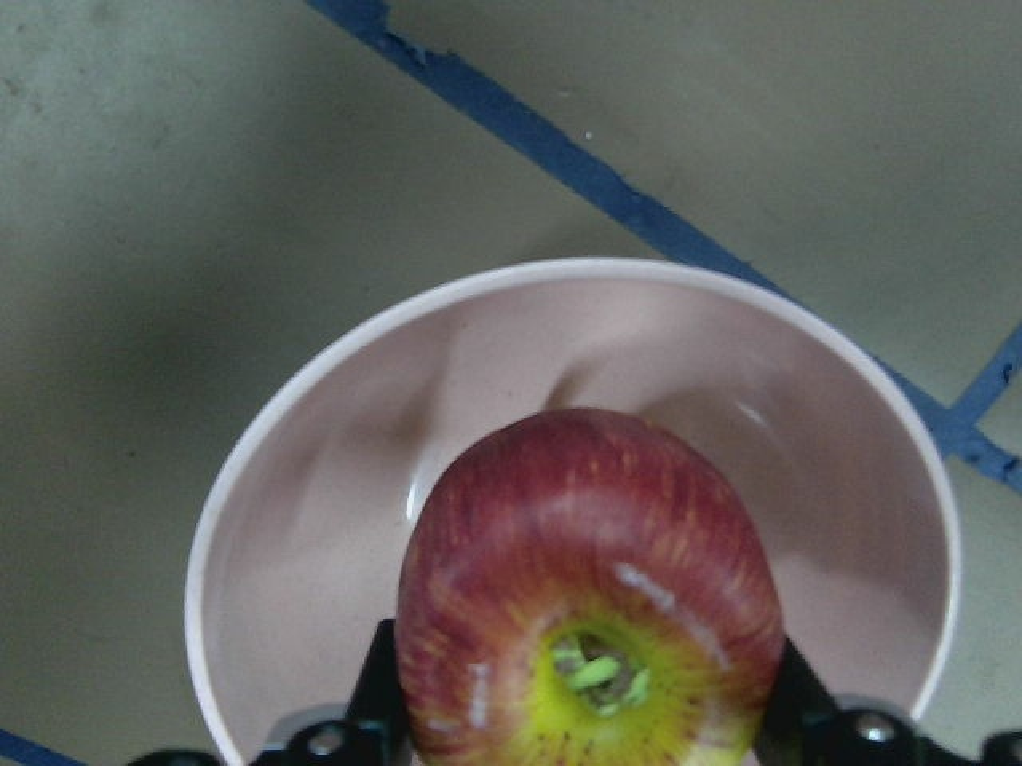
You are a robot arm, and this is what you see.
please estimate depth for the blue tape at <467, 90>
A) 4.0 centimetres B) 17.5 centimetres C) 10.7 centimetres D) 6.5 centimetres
B

